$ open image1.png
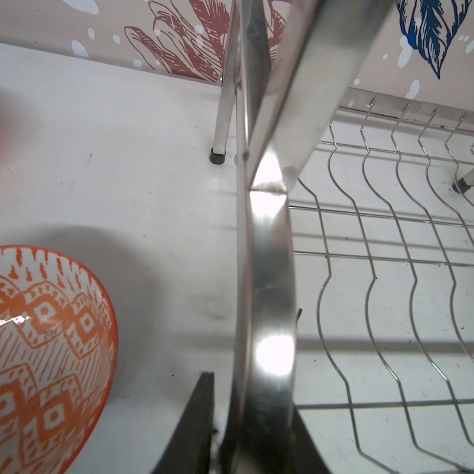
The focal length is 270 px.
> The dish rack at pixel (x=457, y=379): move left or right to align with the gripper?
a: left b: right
a
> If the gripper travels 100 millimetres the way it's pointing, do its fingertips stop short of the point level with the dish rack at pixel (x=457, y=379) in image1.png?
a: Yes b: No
b
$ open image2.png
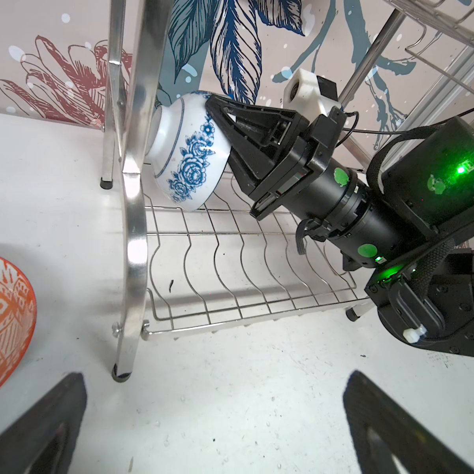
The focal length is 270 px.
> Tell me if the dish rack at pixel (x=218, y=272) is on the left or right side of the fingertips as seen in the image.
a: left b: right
b
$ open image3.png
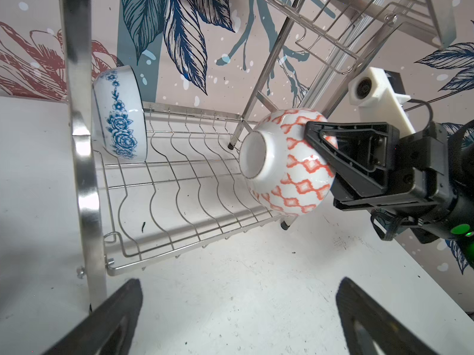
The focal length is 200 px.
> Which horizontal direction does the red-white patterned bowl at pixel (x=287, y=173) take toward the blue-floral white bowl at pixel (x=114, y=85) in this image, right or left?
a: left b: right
a
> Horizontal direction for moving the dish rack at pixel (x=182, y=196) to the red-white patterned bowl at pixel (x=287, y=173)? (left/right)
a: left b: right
b
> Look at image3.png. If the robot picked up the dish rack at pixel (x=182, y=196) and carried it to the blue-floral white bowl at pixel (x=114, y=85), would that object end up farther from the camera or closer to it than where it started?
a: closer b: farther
a
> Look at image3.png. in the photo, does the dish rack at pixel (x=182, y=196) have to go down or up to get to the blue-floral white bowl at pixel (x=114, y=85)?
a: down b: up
b
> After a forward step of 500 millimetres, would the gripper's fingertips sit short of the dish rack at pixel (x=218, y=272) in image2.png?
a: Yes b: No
b
